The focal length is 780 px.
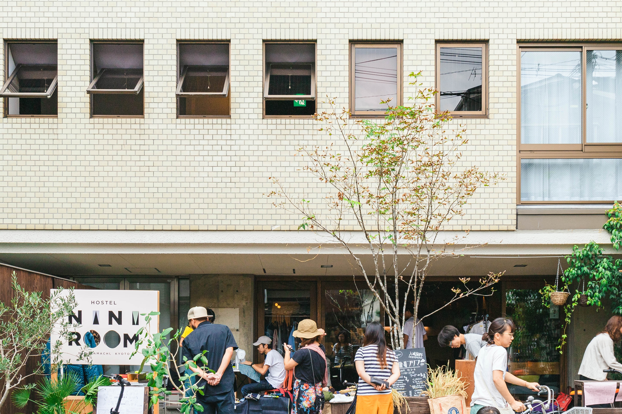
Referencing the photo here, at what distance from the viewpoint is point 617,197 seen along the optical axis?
1223 centimetres

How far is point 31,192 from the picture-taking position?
39.2 feet

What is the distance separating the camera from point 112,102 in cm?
1229

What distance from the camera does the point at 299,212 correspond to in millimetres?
11915

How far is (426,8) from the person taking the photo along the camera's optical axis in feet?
40.0

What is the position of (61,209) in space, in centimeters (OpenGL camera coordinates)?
(-380, -4, -1193)

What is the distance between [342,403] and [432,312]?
107 inches

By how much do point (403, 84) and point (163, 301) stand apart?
20.4 feet

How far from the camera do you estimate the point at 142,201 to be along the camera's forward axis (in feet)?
39.3

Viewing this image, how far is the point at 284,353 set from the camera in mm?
13965

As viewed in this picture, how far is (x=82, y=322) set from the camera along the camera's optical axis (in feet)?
30.9

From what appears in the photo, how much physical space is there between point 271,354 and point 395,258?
356 centimetres

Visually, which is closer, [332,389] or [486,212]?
[486,212]

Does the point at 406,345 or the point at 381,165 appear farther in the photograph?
the point at 406,345

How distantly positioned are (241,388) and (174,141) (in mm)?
4296

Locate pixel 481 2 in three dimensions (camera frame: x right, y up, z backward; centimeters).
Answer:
(265, 318, -1218)

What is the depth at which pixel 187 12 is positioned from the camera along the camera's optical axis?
40.0ft

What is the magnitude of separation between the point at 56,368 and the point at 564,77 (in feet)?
28.3

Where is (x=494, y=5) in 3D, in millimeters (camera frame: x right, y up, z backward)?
(2850, 3139, -12178)

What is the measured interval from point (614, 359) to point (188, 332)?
5.58 meters
